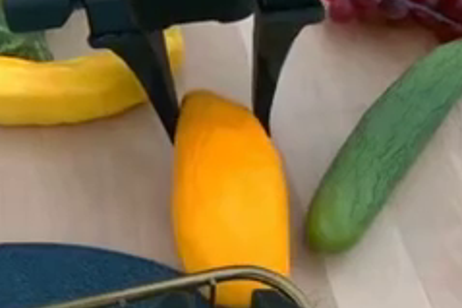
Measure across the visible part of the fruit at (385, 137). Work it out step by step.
Physical size ~ 3.5 cm
Endpoints: (360, 120), (415, 159)
Apparent size = sqrt((415 - 360)**2 + (159 - 120)**2) = 67 px
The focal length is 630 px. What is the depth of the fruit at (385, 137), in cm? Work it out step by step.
Distance from the camera = focal length * physical size / apparent size = 630 * 3.5 / 67 = 32.9 cm
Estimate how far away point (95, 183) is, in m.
0.35
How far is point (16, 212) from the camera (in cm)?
34.4
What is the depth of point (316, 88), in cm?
38.1
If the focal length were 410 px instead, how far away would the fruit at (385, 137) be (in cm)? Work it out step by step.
Distance from the camera = focal length * physical size / apparent size = 410 * 3.5 / 67 = 21.4 cm
